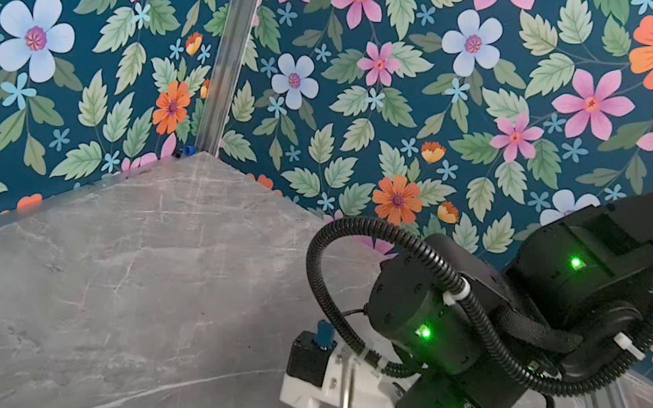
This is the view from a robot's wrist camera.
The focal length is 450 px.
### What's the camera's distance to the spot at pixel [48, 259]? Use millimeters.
489 mm

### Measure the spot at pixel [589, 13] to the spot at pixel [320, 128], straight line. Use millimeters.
441 mm

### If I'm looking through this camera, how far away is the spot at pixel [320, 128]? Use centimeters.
80.4 cm

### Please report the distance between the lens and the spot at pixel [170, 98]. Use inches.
28.8 in

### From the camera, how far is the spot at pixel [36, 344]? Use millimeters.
406 mm

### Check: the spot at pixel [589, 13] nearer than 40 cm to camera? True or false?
False

